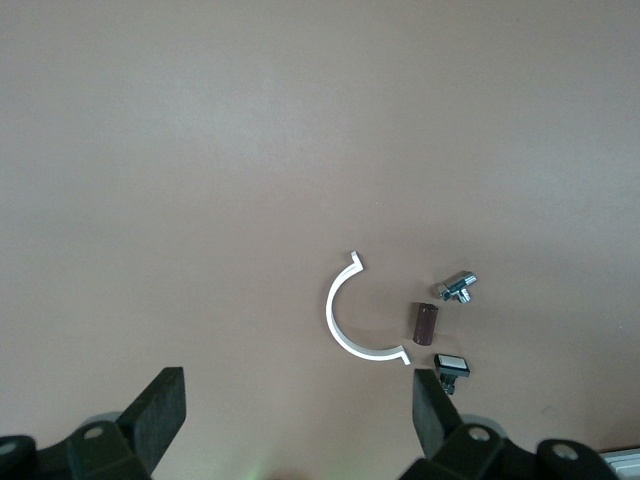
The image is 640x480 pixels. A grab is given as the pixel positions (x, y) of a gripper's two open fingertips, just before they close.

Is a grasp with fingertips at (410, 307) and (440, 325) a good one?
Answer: Yes

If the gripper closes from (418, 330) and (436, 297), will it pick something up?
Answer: No

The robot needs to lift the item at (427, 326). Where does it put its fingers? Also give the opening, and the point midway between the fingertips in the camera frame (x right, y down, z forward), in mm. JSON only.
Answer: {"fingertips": [[408, 320], [438, 325]], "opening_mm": 49, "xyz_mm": [161, 126, 620]}

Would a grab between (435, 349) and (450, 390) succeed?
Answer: Yes

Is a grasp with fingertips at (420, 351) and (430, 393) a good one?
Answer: No

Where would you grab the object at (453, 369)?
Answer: [[433, 371], [470, 356]]

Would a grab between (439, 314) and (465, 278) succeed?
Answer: No

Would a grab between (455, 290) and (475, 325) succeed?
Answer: No

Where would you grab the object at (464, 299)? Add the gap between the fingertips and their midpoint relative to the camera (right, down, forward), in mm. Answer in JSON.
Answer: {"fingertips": [[449, 274], [468, 303]], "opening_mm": 57, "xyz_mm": [213, 70, 607]}

